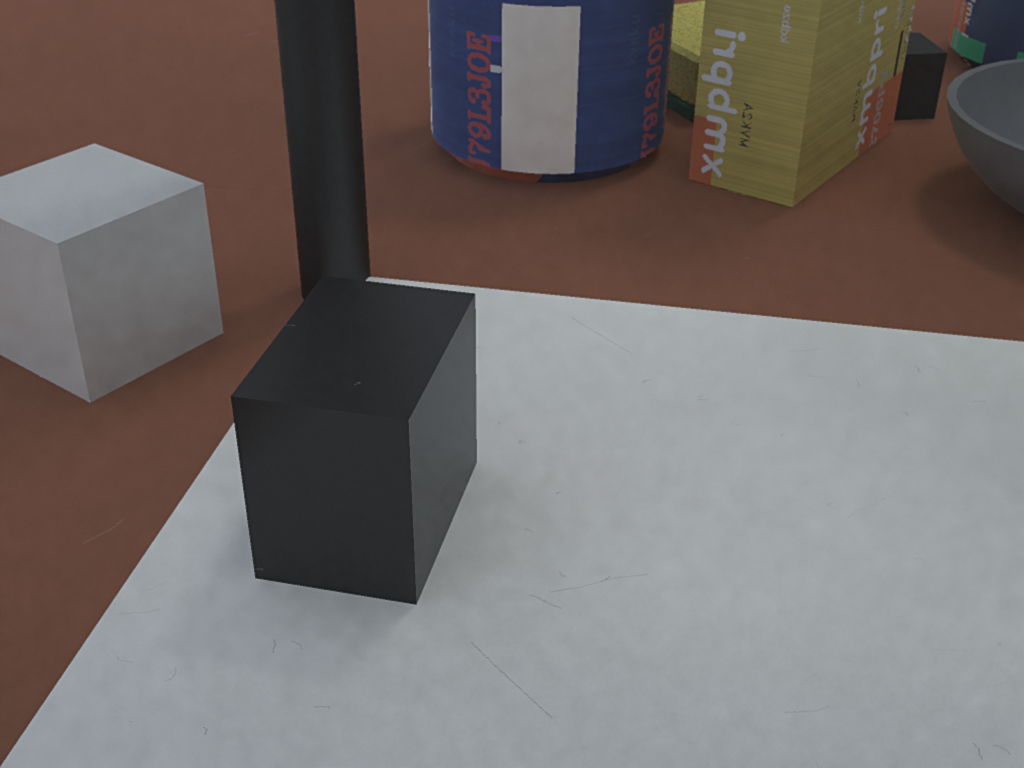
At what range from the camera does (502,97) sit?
41.9 centimetres

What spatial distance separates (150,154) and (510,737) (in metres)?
0.311

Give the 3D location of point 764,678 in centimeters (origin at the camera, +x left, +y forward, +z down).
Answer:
(-4.7, 23.1, 5.5)

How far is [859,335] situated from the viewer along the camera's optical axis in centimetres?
33.8

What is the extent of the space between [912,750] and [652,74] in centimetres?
27.4

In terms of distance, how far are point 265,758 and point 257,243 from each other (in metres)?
0.216

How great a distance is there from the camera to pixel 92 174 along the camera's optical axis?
1.078 ft

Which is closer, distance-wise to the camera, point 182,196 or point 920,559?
point 920,559

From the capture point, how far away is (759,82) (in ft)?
1.340

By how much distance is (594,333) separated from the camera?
0.338m

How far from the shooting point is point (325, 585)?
9.82 inches

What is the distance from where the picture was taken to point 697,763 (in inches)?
8.42

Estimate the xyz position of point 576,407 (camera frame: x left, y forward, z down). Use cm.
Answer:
(-1.6, 30.7, 0.6)

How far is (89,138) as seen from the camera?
47.1cm

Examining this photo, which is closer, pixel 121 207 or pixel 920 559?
pixel 920 559

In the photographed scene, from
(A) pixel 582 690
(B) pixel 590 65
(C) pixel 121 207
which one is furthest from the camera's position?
(B) pixel 590 65

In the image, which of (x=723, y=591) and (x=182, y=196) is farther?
(x=182, y=196)

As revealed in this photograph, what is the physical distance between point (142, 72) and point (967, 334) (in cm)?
36.2

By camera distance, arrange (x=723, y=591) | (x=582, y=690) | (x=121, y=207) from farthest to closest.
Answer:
(x=121, y=207) → (x=723, y=591) → (x=582, y=690)

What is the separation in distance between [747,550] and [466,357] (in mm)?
72

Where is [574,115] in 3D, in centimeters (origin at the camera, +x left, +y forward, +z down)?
(-2.1, 42.0, -9.1)

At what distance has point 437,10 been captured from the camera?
425 mm

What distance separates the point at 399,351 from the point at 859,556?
105mm
